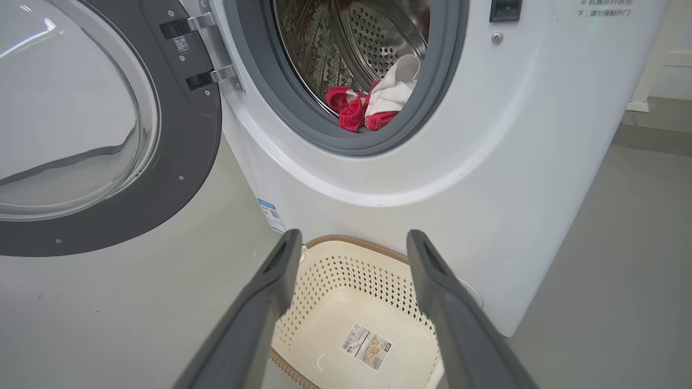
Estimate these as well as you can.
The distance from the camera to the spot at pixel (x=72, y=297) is 72.5 cm.
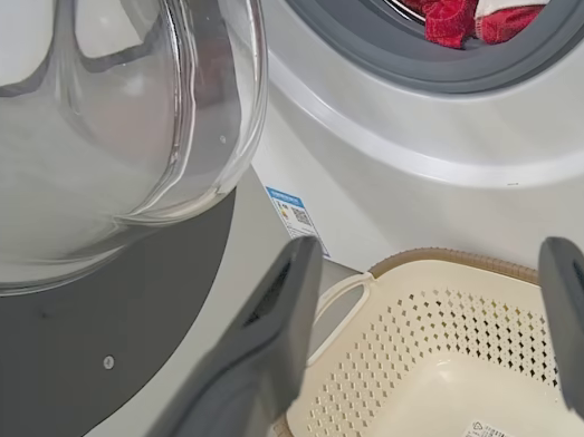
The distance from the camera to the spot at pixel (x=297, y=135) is 59.7 cm.
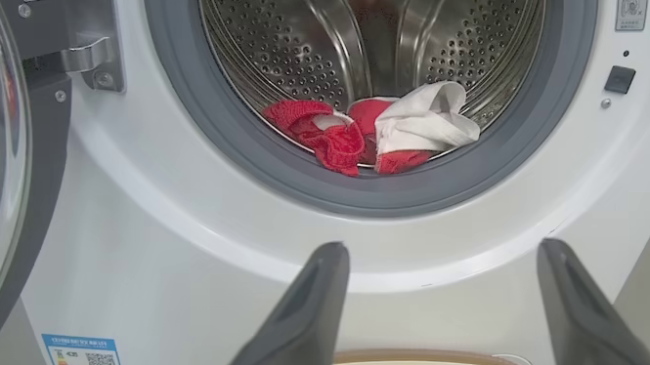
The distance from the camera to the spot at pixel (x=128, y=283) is 48.9 cm.
